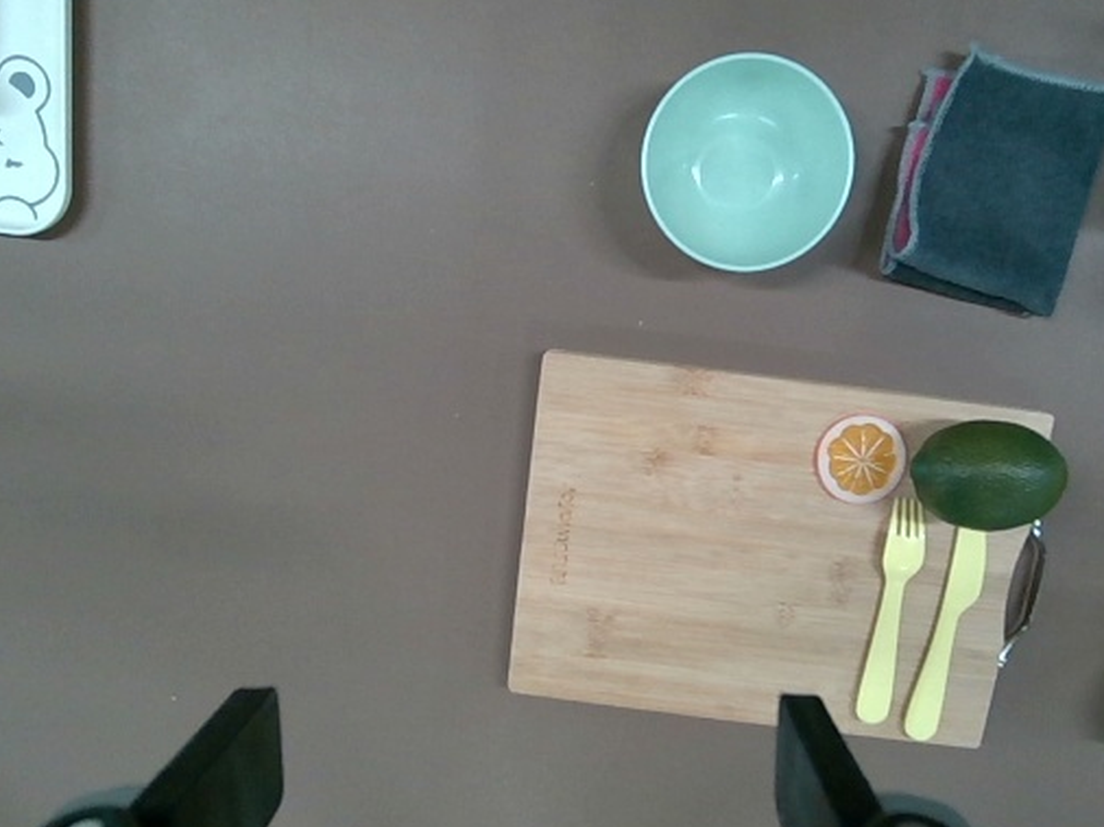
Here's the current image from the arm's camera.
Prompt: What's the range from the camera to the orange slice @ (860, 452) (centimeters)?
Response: 53.8 centimeters

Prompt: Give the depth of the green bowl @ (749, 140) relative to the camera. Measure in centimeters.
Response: 51.0 centimeters

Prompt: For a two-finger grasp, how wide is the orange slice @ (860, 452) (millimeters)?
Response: 58 millimeters

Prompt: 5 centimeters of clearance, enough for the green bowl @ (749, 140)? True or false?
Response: false

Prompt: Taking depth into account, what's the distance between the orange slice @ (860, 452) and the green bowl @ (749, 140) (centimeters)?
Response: 20.7 centimeters

